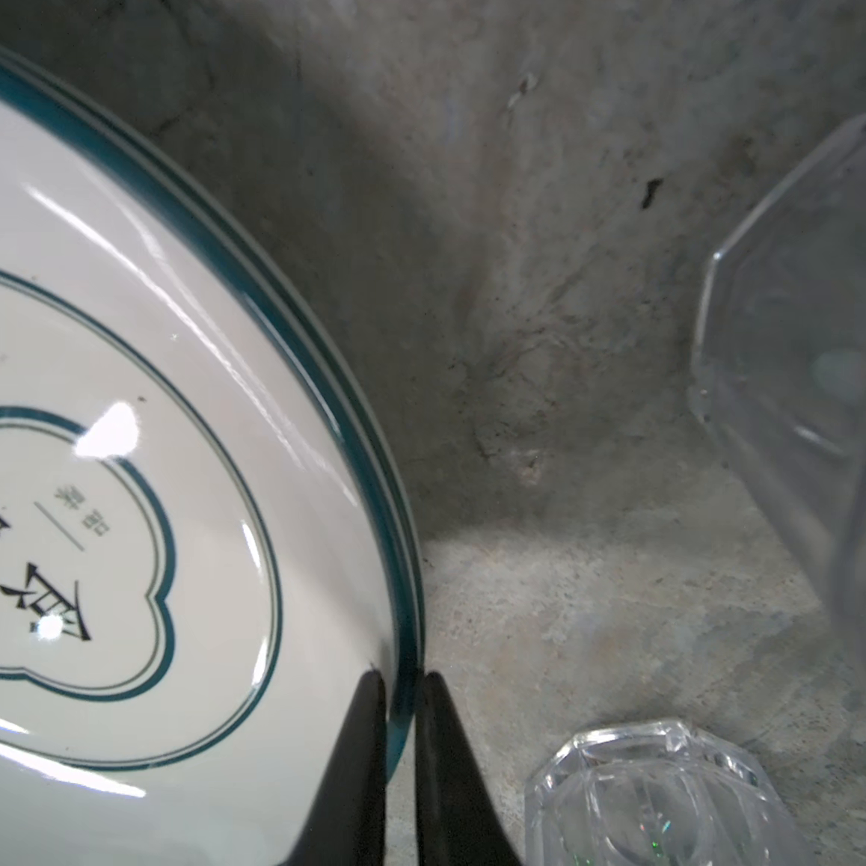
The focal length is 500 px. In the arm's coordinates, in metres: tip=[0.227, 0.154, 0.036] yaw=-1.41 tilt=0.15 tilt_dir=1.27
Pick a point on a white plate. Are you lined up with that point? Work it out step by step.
White plate: at (40, 587)
Spot straight below the gripper: (407, 579)
Offset right in the image ~ -0.086 m
Offset up in the image ~ 0.002 m
Image right, in the arm's axes = (cos(yaw), sin(yaw)) = (cos(-1.41), sin(-1.41)) = (0.160, -0.987)
Image up, in the arm's axes = (-sin(yaw), cos(yaw)) = (0.987, 0.160)
Move = offset right * image right + offset up * image up = -0.086 * (0.160, -0.987) + 0.002 * (0.987, 0.160) = (-0.012, 0.085) m
Target = tip + move = (0.227, 0.154) + (-0.012, 0.085) = (0.215, 0.239) m
Distance to move = sqrt((-0.012)**2 + 0.085**2) = 0.086 m
Lined up (within 0.02 m)? 0.086 >= 0.02, so no
